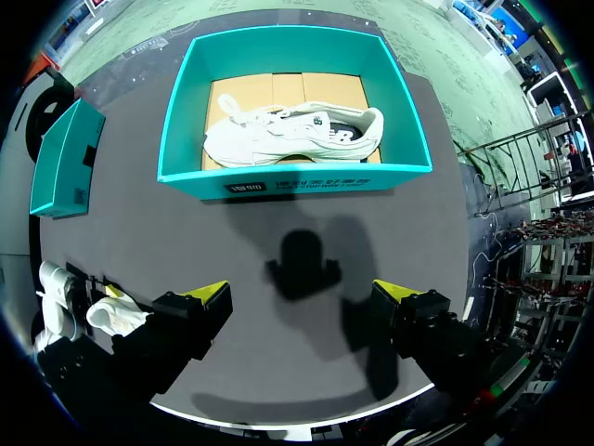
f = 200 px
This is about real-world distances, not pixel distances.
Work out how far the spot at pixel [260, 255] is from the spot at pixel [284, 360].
9.0 inches
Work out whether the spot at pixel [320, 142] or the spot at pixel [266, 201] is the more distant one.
The spot at pixel [266, 201].
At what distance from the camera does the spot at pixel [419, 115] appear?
Estimated at 15.7 inches.
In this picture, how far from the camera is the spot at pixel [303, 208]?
It's about 13.7 inches away.
